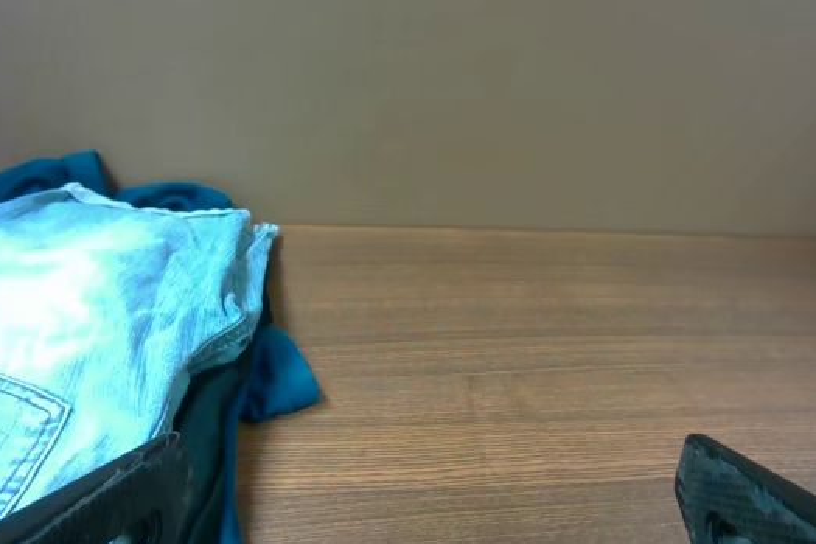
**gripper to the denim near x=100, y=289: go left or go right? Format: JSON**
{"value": "left"}

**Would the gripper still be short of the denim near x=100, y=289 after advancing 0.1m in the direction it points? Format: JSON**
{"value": true}

